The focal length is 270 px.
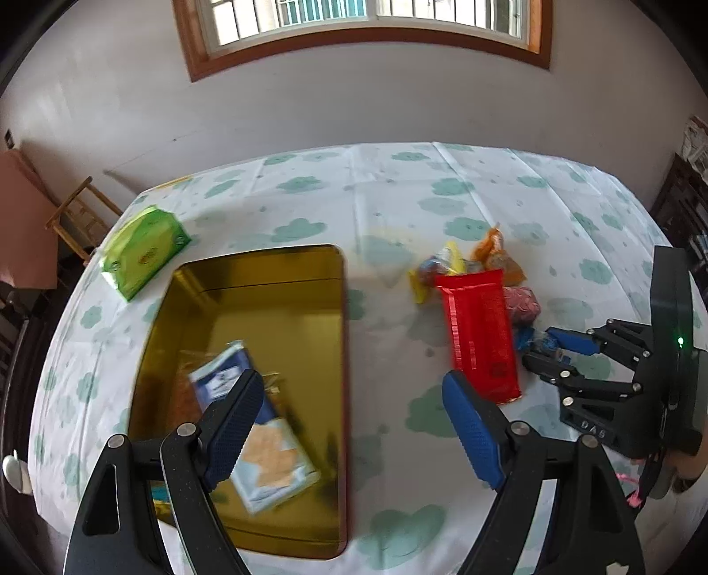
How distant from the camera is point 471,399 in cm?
8.7

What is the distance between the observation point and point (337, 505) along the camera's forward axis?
153 mm

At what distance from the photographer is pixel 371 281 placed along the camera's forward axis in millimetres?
268

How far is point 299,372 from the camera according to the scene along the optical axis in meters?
0.218

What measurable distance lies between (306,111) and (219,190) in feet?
2.472

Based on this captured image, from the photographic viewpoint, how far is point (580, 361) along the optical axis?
0.629ft

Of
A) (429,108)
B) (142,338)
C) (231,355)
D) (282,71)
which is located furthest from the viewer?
(429,108)

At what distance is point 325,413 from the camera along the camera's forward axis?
7.71 inches

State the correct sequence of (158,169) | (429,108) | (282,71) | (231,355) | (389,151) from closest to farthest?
(231,355) → (389,151) → (282,71) → (429,108) → (158,169)

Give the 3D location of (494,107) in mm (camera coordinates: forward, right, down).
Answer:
(840, 615, -836)

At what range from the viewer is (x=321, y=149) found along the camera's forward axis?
1.545 ft

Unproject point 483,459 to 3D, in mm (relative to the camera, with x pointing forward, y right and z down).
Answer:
(68, 41, 50)

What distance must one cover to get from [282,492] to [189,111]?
1.358 metres

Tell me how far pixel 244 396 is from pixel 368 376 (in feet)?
0.440

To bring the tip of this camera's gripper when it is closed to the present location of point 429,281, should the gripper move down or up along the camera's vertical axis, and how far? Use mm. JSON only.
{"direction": "up", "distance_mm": 51}

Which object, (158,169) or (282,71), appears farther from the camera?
(158,169)

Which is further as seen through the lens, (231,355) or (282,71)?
(282,71)

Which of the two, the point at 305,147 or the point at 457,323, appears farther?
the point at 305,147

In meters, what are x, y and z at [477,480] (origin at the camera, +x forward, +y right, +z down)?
(0.153, 0.091, 0.132)

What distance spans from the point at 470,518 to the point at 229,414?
0.597ft

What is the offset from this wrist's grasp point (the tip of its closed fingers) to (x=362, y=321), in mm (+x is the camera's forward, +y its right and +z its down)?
(111, 9, -16)

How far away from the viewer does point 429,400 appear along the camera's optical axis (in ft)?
0.642

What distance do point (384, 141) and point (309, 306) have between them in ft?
3.422

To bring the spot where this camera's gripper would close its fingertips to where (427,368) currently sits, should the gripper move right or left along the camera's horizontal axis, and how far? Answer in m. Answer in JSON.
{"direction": "right", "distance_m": 0.061}

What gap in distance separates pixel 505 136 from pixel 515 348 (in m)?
1.226

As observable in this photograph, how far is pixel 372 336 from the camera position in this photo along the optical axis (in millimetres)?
232

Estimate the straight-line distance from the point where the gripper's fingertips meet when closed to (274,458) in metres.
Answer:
0.080
